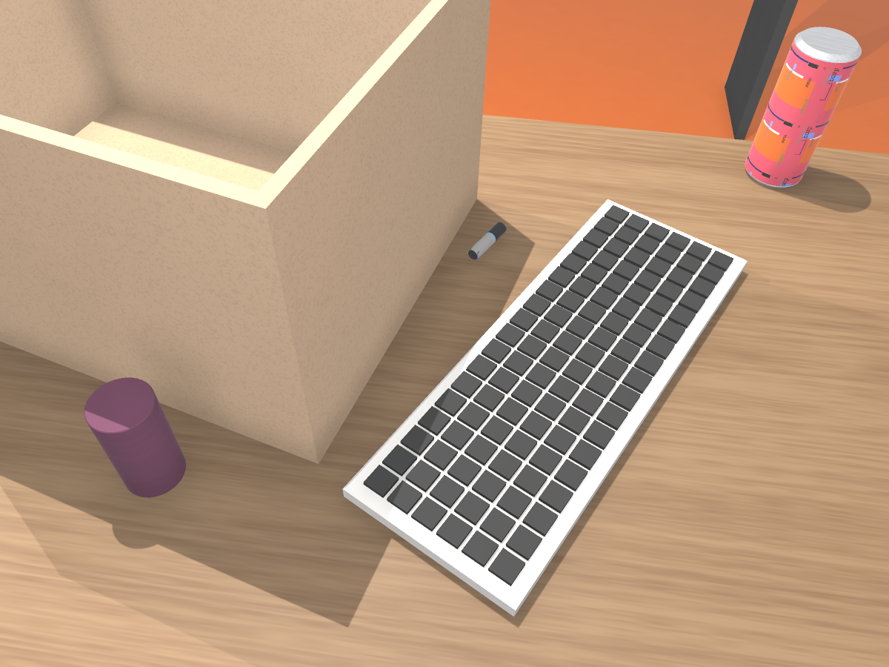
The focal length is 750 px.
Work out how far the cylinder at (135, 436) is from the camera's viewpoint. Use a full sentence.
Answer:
In this image, the depth of the cylinder at (135, 436) is roughly 43.2 centimeters.
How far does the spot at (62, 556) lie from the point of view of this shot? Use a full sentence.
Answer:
In camera coordinates, the spot at (62, 556) has a depth of 45.5 centimeters.
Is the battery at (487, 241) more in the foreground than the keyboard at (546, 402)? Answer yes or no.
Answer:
No
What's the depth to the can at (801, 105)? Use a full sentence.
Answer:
The camera's distance to the can at (801, 105) comes out to 63.3 centimeters.
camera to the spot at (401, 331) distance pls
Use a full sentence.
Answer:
The z-distance from the camera to the spot at (401, 331) is 57.7 centimeters.
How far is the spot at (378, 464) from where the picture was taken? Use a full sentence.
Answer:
The spot at (378, 464) lies at roughly 48.5 centimeters from the camera.
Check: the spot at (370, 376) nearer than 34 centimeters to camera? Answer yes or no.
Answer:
No
